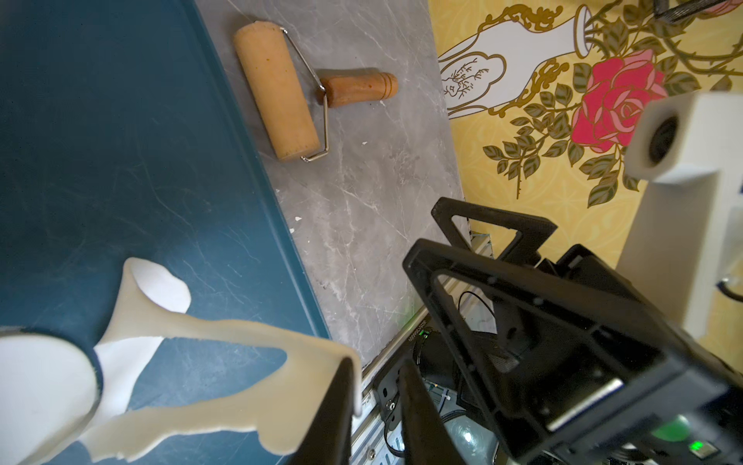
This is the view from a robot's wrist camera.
To line the gripper up with the white dough sheet at pixel (140, 333), it needs to move 146 millimeters left.
To line the gripper up with the blue board at pixel (132, 173), it needs to move 155 millimeters left.
In tool coordinates, the vertical delta from the gripper's pointing axis to the blue board at pixel (132, 173) is 41 millimeters up.
